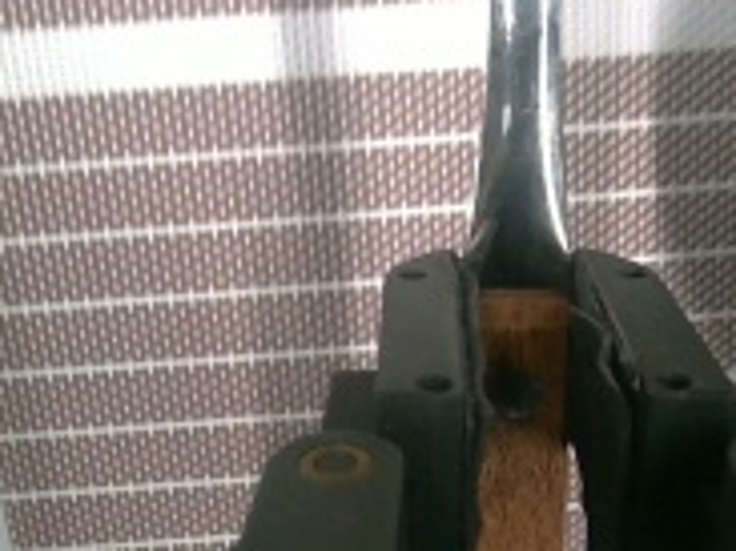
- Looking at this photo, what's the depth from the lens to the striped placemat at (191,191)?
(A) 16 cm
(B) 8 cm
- A
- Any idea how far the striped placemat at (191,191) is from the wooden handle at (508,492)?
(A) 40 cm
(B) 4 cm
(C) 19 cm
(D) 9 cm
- D
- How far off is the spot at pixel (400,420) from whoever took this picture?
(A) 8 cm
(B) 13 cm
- A
